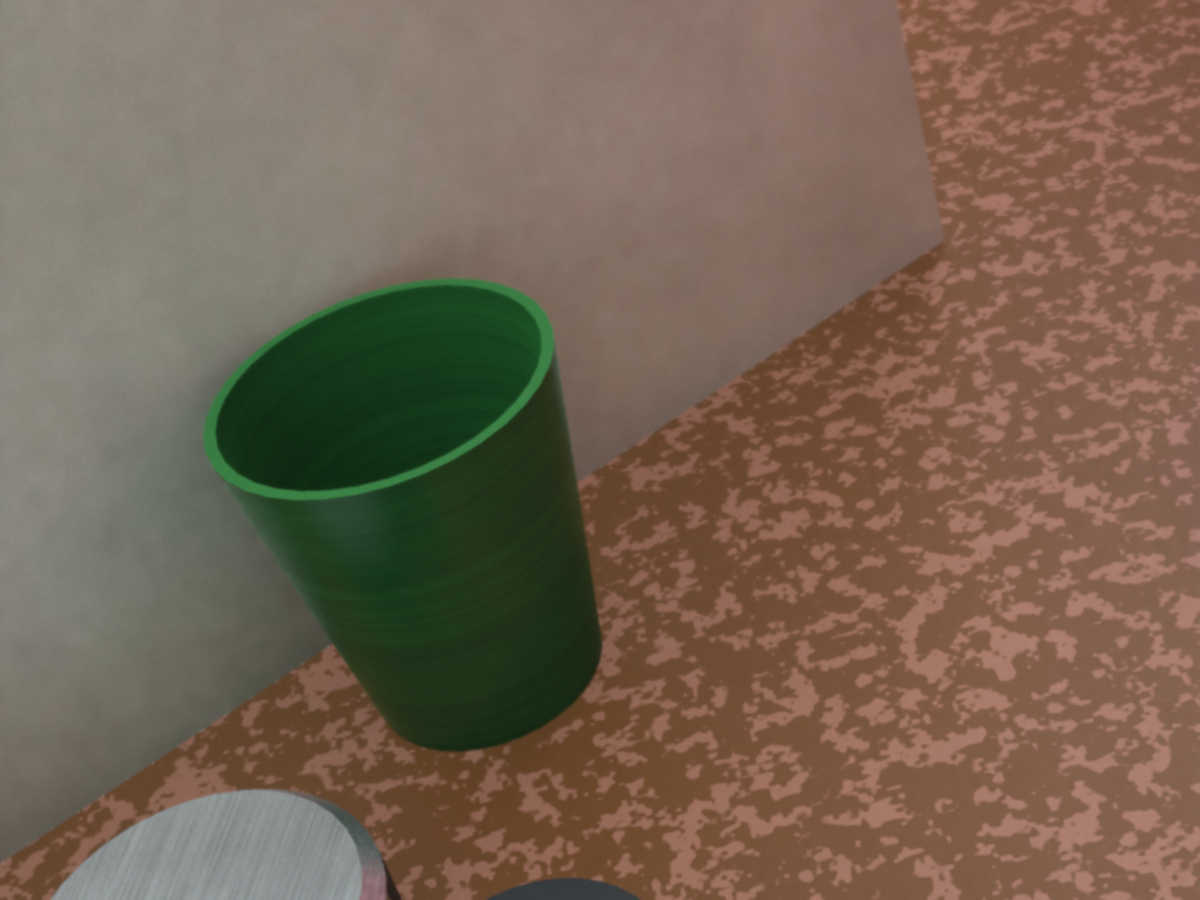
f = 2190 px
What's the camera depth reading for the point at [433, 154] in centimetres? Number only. 55.2
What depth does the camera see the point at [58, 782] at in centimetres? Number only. 55.5
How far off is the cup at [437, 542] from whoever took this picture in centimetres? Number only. 49.1
